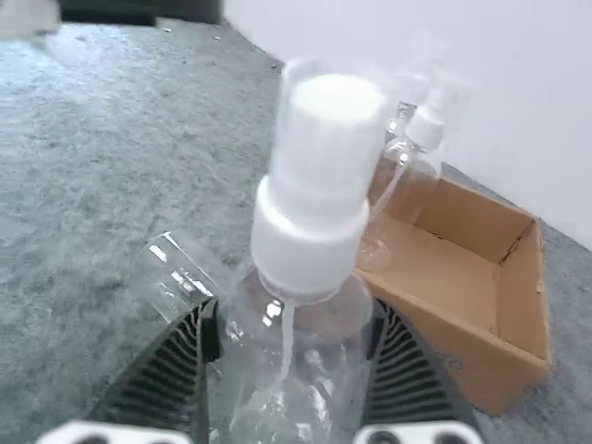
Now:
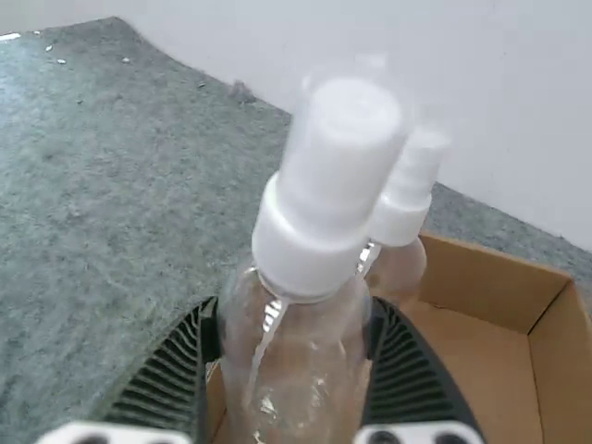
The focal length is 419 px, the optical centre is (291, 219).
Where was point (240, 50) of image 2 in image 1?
[309, 43]
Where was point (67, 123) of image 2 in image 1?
[176, 74]
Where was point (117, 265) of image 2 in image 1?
[218, 169]
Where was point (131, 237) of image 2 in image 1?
[227, 154]
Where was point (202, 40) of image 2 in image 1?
[279, 31]
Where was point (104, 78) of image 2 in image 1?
[200, 48]
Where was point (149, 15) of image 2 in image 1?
[238, 6]
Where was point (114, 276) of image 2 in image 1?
[216, 174]
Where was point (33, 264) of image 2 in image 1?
[161, 157]
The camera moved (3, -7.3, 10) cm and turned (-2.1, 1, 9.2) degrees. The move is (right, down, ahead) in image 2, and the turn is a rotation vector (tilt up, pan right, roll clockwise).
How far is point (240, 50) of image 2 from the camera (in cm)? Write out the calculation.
In image 1: (309, 43)
Lens distortion: small
With the camera's turn undone = (309, 43) rotated by (2.1, -1, -9.2) degrees = (272, 25)
Parallax in x = 272 − 240 = 32 px
Pixels from centre = 272 − 291 = -19 px
Depth = (focal length × move right − pixels from centre × move ahead) / parallax = (419 × 3 − (-19) × 10) / 32 = (1257 − (-190)) / 32 = 1447 / 32 = 45.2 cm
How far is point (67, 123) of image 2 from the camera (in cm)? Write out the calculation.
In image 1: (176, 74)
Lens distortion: small
With the camera's turn undone = (176, 74) rotated by (2.1, -1, -9.2) degrees = (143, 77)
Parallax in x = 143 − 67 = 76 px
Pixels from centre = 143 − 291 = -148 px
Depth = (focal length × move right − pixels from centre × move ahead) / parallax = (419 × 3 − (-148) × 10) / 76 = (1257 − (-1480)) / 76 = 2737 / 76 = 36.0 cm
